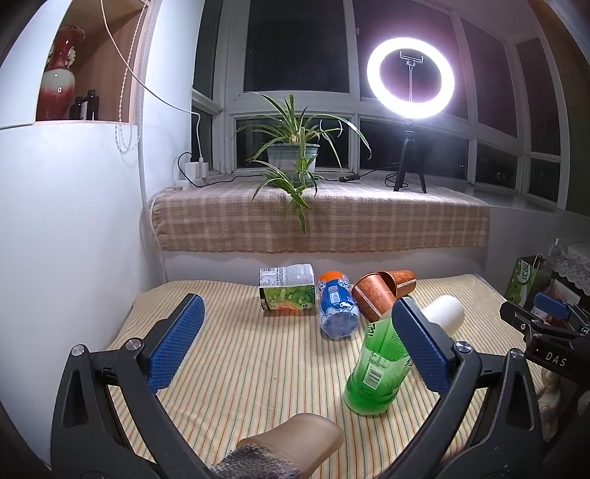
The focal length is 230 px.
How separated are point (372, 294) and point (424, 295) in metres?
0.170

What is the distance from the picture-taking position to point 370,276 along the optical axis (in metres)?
0.390

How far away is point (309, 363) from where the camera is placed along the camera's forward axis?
28.6 cm

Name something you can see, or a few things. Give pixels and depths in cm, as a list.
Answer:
- green-labelled cut bottle (287, 291): 36.9 cm
- green cut bottle (379, 369): 17.0 cm
- blue bottle (336, 310): 31.4 cm

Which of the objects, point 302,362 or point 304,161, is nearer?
point 302,362

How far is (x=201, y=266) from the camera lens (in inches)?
20.54

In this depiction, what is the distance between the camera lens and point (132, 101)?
14.56 inches

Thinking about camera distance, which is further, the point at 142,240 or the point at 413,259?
the point at 413,259

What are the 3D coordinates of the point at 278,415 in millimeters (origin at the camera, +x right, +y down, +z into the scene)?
(-20, 214, 202)

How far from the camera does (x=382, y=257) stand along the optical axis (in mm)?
520

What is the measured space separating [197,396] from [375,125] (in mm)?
1335

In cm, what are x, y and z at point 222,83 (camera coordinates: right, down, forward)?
(-38.6, -79.3, 96.2)

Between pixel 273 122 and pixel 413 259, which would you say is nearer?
pixel 413 259

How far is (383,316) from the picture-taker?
0.327m

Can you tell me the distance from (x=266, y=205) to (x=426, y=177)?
3.823ft

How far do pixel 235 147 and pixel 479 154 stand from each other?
5.259 feet

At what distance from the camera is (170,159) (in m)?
0.572

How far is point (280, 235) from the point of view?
1.632 feet
